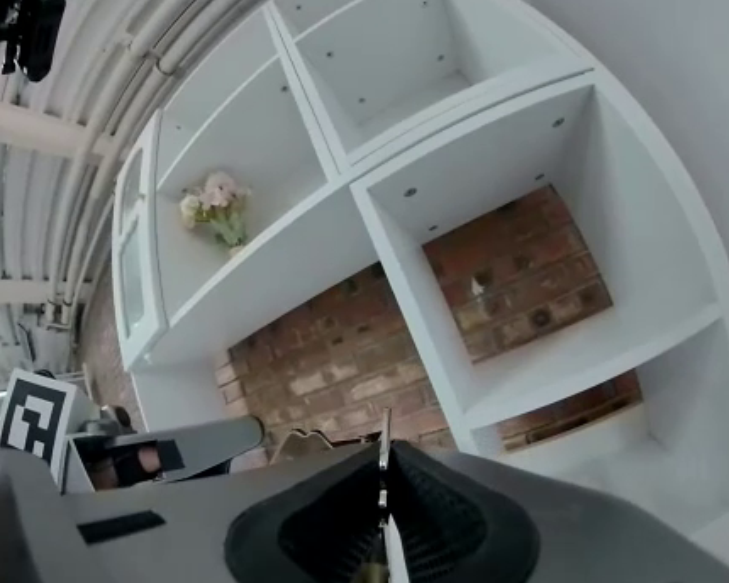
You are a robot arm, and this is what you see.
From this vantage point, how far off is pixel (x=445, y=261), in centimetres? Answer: 50.9
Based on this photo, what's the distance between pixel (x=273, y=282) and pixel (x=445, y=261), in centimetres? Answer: 33.0
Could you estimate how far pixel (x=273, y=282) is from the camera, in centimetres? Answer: 41.9
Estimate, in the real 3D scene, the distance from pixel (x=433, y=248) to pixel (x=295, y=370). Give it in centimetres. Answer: 46.9
